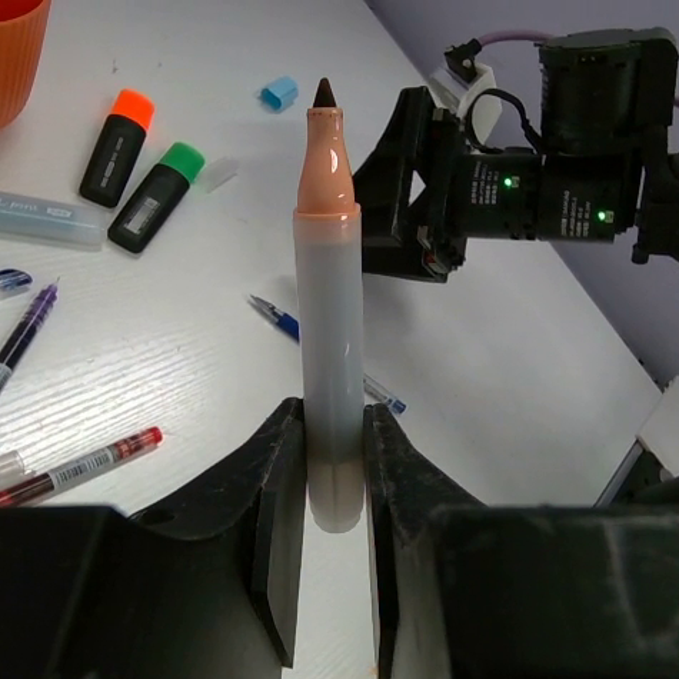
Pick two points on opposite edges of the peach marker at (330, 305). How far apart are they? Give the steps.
Physical span ≈ 1.3 cm
Opposite edges: (299, 307), (362, 304)
Span in pixels = √((362 - 299)² + (307 - 304)²) = 63 px
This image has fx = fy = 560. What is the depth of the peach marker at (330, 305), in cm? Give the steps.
Depth = focal length × physical span / span in pixels = 560 × 1.3 / 63 = 11.6 cm
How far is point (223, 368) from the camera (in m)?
0.348
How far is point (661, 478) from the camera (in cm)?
56.8
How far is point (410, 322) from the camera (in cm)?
47.6
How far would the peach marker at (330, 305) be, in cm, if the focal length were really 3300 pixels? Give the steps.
Depth = focal length × physical span / span in pixels = 3300 × 1.3 / 63 = 68.1 cm
